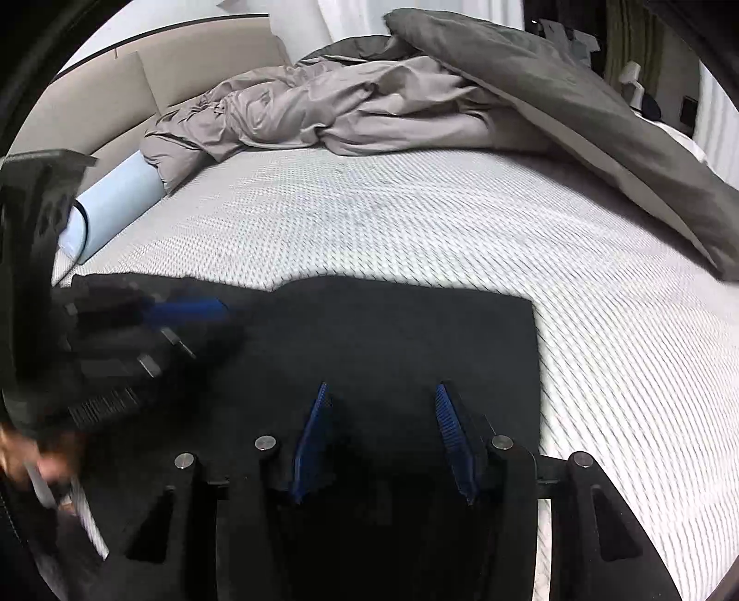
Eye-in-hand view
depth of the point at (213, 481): 2.4 inches.
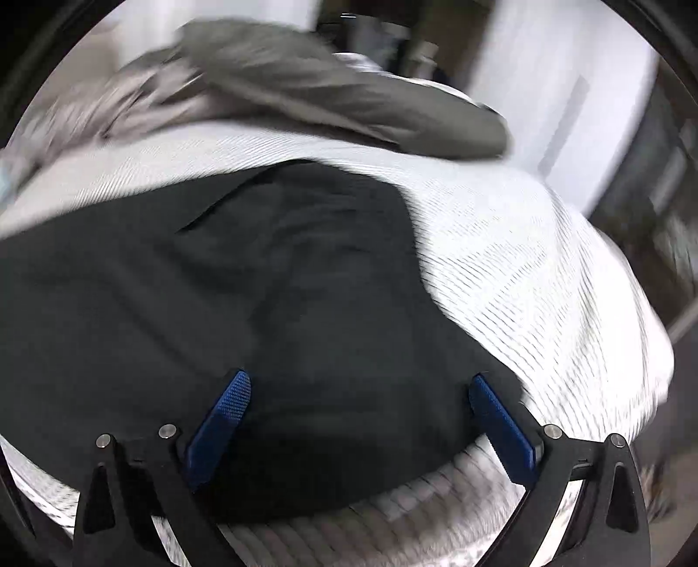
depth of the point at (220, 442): 3.2 inches.
